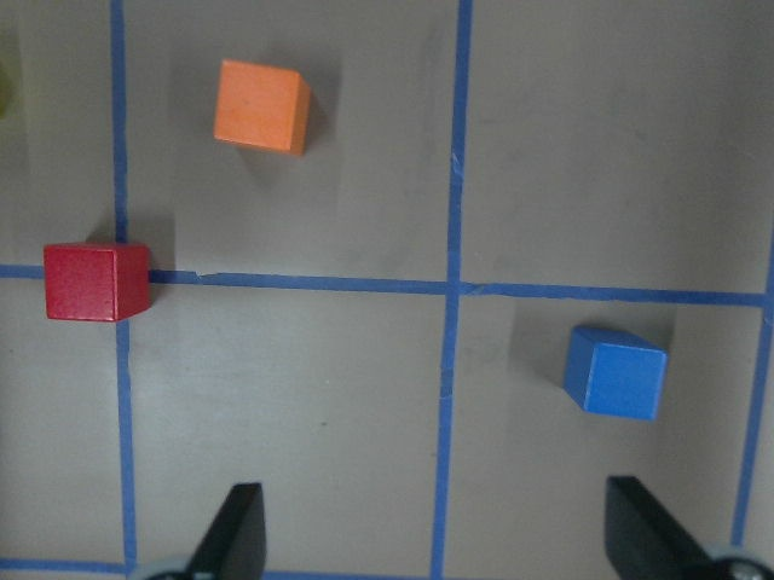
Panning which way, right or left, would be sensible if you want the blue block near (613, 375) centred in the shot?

right

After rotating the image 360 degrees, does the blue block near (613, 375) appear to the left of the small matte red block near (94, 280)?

no

